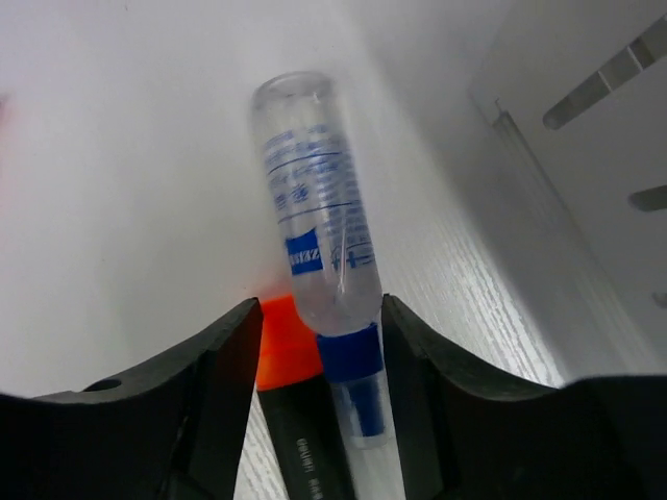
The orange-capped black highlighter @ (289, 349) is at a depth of 15.0 cm.
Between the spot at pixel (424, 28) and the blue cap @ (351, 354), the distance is 13.0 cm.
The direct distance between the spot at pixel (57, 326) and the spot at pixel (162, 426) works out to 13.9 cm.
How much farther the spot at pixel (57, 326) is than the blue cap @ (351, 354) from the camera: 3.1 cm.
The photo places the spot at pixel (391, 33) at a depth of 16.4 cm.
